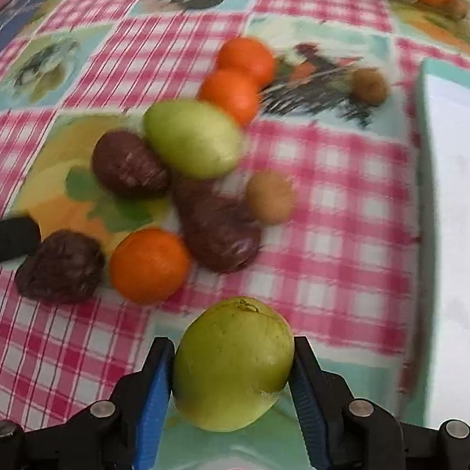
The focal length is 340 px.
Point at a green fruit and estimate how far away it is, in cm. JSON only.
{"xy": [233, 366], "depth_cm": 9.6}
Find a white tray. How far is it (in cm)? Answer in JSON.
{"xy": [425, 213], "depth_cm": 14.9}
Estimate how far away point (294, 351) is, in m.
0.10
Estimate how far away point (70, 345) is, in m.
0.15
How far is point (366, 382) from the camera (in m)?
0.14
